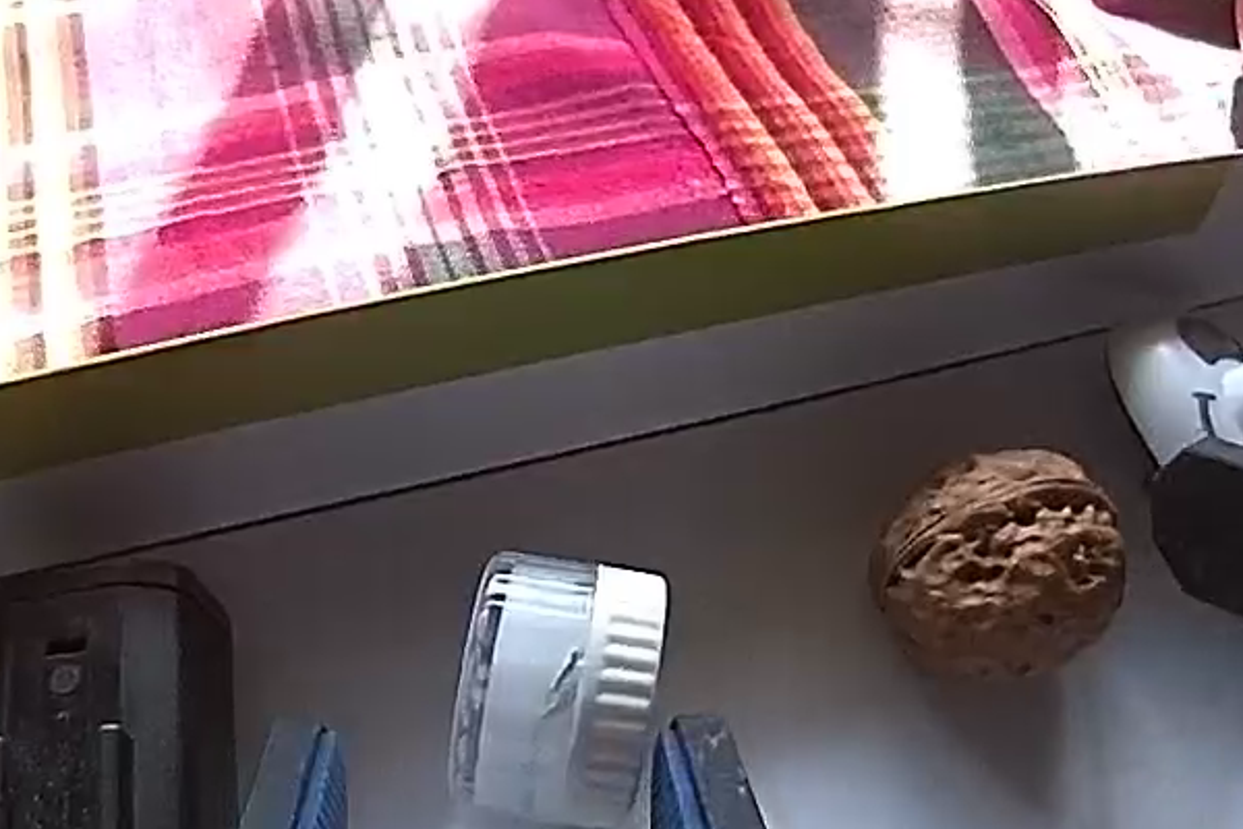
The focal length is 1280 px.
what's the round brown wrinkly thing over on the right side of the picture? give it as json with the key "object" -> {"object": "walnut"}
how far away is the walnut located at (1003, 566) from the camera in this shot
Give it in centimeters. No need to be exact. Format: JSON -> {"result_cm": 13}
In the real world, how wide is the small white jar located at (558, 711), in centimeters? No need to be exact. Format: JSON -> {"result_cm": 2}
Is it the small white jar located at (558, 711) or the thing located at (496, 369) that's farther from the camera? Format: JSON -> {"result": "thing located at (496, 369)"}
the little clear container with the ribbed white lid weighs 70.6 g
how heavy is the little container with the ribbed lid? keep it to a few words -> it's 70.6 g
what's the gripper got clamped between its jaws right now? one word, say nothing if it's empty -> nothing
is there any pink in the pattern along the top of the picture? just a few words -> yes, bright pink
